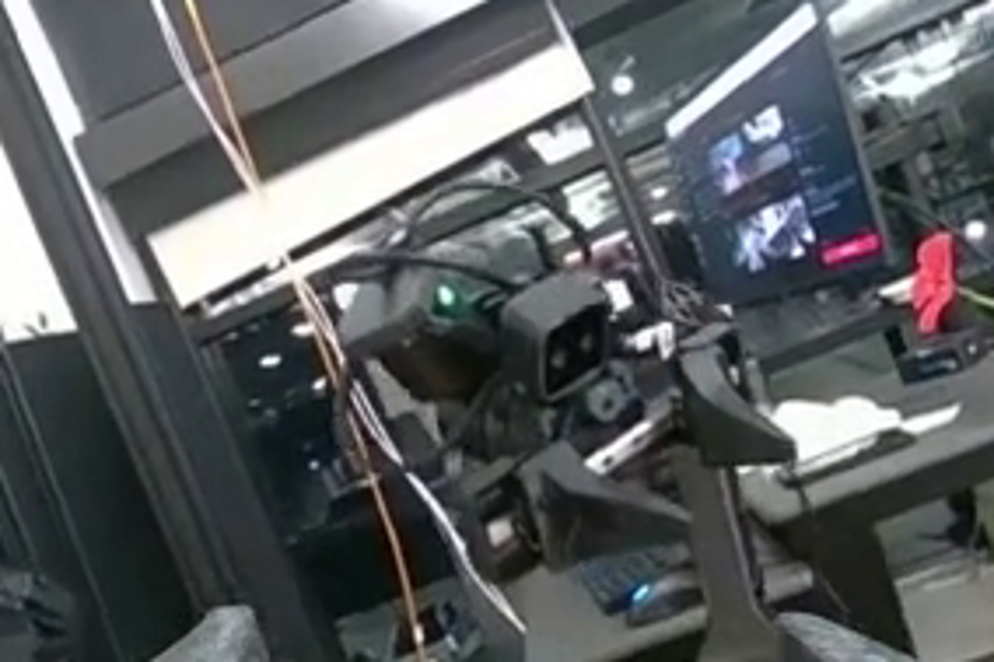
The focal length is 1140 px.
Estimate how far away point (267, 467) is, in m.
3.807
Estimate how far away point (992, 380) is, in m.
1.440
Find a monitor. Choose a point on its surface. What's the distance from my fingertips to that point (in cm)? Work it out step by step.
Where the fingertips would meet: at (542, 652), depth ≈ 10.9 cm
Monitor: at (764, 138), depth ≈ 143.0 cm
Forward = object depth - fingertip depth = 143.0 - 10.9 = 132.1 cm
Right of the fingertips ≈ 40.9 cm
Down from the fingertips ≈ -42.3 cm
Distance = √(forward² + right² + down²) = √(132.1² + 40.9² + (-42.3)²) = 144.6 cm
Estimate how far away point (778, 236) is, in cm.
146.9
